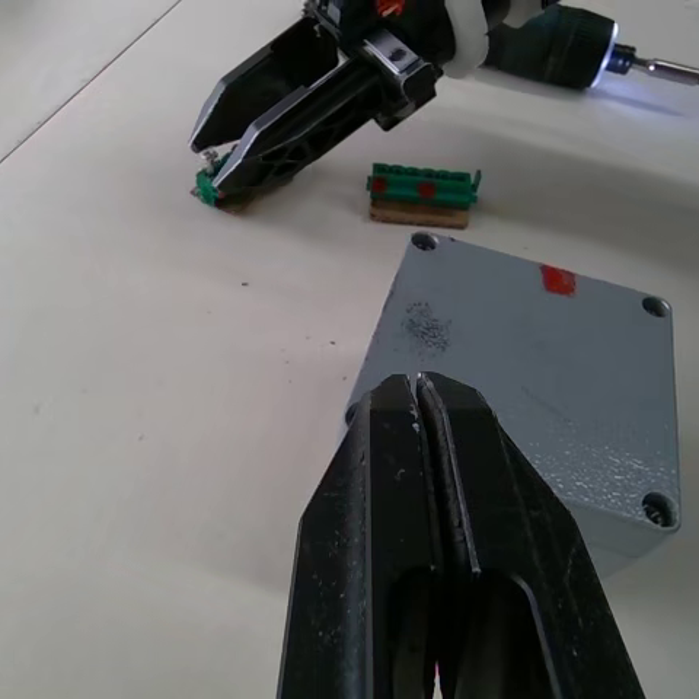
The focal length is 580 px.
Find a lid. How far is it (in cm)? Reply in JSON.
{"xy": [533, 364], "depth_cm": 14.7}
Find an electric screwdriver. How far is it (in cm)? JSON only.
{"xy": [590, 57], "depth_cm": 32.1}
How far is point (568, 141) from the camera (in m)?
0.307
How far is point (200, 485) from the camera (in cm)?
17.5
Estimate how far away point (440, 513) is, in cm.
6.5
